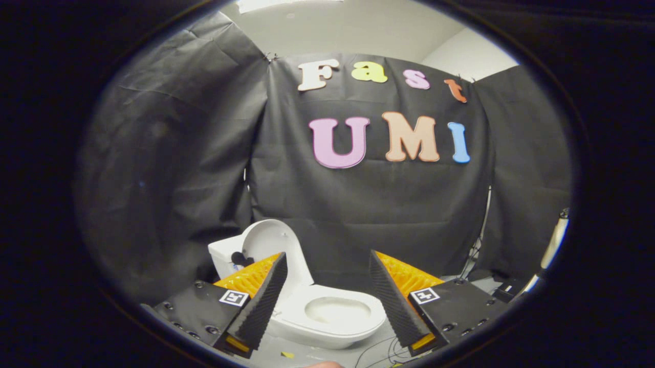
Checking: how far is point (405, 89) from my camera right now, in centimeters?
I'd estimate 77 cm.
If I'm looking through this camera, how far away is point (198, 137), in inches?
23 in.
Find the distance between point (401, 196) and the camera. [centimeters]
Point (401, 196) sits about 77 cm away.
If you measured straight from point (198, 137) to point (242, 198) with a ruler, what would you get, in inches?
Estimated: 18 in.
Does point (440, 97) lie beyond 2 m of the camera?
No.
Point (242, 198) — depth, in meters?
It's roughly 0.82 m from the lens.
